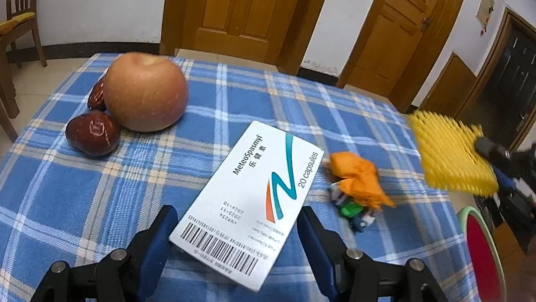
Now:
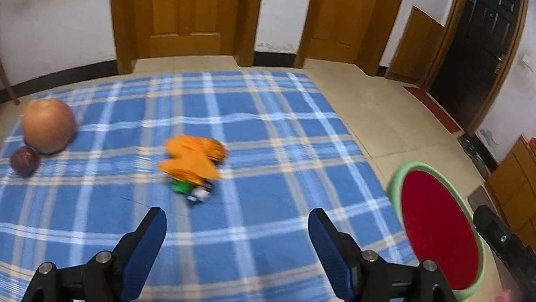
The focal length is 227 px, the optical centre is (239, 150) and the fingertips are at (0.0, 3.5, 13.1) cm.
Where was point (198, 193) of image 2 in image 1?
[366, 219]
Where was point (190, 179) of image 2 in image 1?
[374, 205]
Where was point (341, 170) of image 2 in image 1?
[439, 207]
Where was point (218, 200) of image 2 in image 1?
[374, 226]
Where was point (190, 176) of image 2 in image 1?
[376, 201]
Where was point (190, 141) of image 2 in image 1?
[361, 161]
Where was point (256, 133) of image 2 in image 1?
[383, 161]
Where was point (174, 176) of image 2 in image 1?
[354, 199]
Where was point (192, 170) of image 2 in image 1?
[380, 195]
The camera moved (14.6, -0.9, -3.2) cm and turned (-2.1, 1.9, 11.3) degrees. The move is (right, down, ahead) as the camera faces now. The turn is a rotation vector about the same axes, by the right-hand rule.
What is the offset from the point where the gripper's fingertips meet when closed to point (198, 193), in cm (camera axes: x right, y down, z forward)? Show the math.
Match in image 1: (366, 219)
Lens distortion: too large to triangulate
Estimated depth: about 19.7 cm
Right of the camera = (x - centre x) * depth / focal length = (198 - 239) * 19.7 / 227 = -3.6 cm
Down from the camera = (y - centre y) * depth / focal length = (193 - 150) * 19.7 / 227 = 3.7 cm
From the fingertips = (right, down, depth) - fingertips = (-3.6, 3.7, 19.7) - (0.0, 3.5, 13.1) = (-3.6, 0.2, 6.6) cm
Would the fingertips close on that exact spot? no
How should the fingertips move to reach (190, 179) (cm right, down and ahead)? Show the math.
Match in image 1: (374, 205)
Lens distortion: too large to triangulate
Estimated depth: about 18.9 cm
Right of the camera = (x - centre x) * depth / focal length = (190 - 239) * 18.9 / 227 = -4.1 cm
Down from the camera = (y - centre y) * depth / focal length = (179 - 150) * 18.9 / 227 = 2.4 cm
From the fingertips = (right, down, depth) - fingertips = (-4.1, 2.4, 18.9) - (0.0, 3.5, 13.1) = (-4.1, -1.1, 5.8) cm
Would the fingertips close on that exact spot? no
